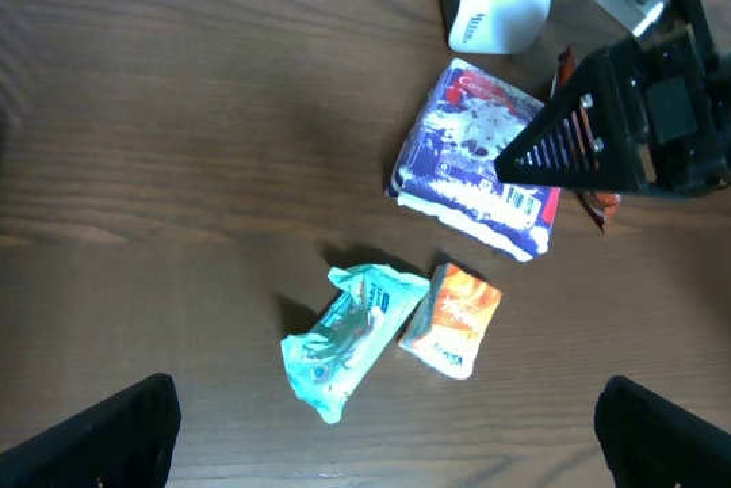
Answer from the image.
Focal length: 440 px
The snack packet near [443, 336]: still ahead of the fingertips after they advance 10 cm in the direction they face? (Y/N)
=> Y.
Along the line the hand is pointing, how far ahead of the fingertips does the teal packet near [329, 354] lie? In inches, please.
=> 6.4 in.
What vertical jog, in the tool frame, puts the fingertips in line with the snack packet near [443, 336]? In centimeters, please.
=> Down by 12.8 cm.
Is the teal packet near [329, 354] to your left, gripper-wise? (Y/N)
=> Y.
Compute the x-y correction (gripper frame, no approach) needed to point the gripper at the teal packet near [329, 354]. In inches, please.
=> Left by 1.5 in and down by 4.9 in.
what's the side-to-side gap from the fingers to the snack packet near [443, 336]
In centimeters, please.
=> Right by 4.2 cm.
